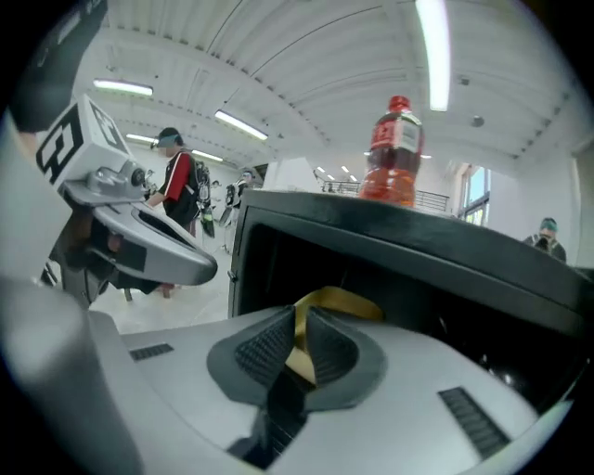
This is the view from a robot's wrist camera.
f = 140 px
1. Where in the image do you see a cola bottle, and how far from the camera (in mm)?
x=394, y=153, 118 millimeters
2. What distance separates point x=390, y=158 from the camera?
123 millimeters.
